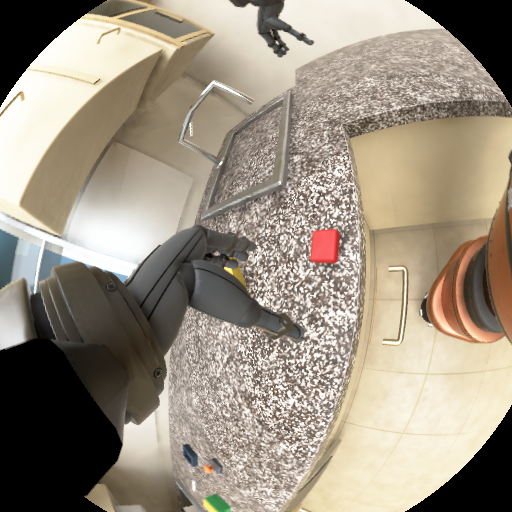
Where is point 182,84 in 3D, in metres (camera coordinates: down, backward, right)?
(-1.477, -0.931, -0.633)

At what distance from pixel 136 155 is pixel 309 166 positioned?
0.977m

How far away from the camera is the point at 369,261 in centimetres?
94.2

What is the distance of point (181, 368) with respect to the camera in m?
0.592

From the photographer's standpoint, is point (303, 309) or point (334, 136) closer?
point (303, 309)

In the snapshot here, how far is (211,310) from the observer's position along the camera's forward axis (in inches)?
3.16

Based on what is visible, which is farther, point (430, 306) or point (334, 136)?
point (430, 306)

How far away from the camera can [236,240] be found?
0.149 meters

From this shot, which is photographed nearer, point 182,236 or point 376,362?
point 182,236

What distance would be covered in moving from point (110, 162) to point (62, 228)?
51.4 centimetres

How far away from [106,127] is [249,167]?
0.611m

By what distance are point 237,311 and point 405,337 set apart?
1185 millimetres

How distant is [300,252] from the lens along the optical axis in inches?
14.28

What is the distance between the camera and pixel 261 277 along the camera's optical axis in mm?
422

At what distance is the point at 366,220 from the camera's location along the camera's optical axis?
35.88 inches

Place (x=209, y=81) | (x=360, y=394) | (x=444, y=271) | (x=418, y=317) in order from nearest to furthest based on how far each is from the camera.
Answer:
(x=444, y=271)
(x=418, y=317)
(x=360, y=394)
(x=209, y=81)

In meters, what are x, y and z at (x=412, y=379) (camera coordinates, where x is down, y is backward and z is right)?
(0.729, -0.574, 0.924)

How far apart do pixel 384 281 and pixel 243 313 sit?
1177 millimetres

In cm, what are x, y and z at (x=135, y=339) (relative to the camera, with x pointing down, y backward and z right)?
(2.3, -3.8, -3.4)

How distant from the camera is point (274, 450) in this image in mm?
231

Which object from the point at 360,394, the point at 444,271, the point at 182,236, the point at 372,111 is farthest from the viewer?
the point at 360,394

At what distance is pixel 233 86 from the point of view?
3.612ft

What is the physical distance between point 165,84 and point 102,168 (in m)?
0.572
